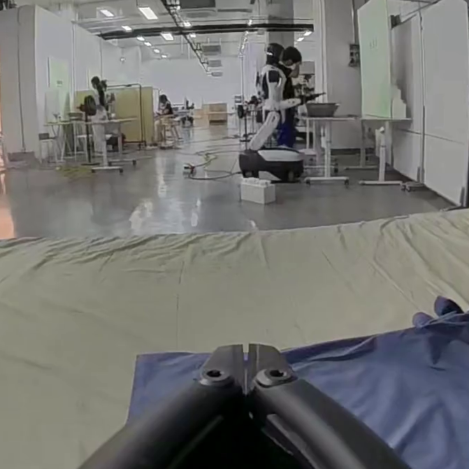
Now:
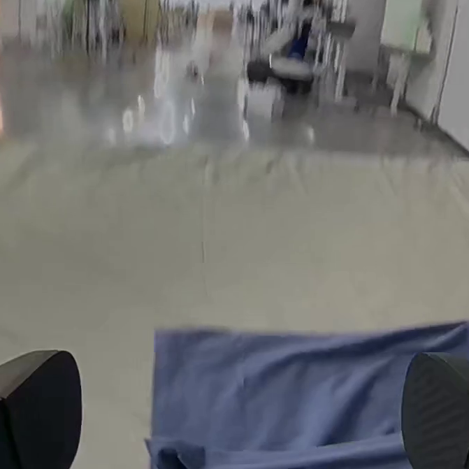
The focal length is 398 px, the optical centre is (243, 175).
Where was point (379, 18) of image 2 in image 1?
[357, 94]
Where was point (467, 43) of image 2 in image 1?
[437, 103]
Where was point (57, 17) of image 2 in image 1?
[58, 128]
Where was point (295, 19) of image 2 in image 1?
[277, 108]
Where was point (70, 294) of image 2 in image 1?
[79, 339]
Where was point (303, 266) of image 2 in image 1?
[254, 311]
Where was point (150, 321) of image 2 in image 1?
[135, 352]
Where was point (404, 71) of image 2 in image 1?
[388, 141]
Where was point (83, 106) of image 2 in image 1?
[90, 211]
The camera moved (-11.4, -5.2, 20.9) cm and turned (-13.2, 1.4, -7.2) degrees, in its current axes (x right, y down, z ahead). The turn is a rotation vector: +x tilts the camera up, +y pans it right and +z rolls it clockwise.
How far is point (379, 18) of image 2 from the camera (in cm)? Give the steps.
Same point in image 1: (357, 94)
Lens distortion: too large to triangulate
Depth by eye ≈ 546.0 cm
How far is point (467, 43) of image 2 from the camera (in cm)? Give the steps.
Same point in image 1: (437, 103)
Lens distortion: too large to triangulate
Depth by eye ≈ 289.3 cm
